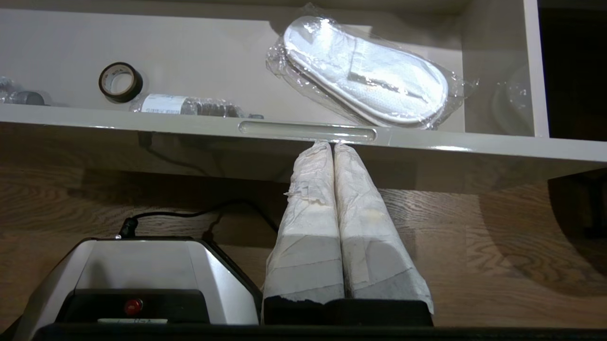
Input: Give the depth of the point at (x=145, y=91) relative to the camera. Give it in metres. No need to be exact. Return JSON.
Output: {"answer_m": 0.50}
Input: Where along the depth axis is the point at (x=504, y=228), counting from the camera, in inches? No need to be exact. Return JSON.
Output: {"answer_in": 33}
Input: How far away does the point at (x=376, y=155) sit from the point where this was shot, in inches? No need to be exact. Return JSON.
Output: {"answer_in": 11}
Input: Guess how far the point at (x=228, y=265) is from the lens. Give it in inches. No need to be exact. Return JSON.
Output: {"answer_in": 23}
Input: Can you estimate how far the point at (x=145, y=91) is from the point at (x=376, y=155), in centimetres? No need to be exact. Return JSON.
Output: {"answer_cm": 41}
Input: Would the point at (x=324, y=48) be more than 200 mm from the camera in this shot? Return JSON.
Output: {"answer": true}
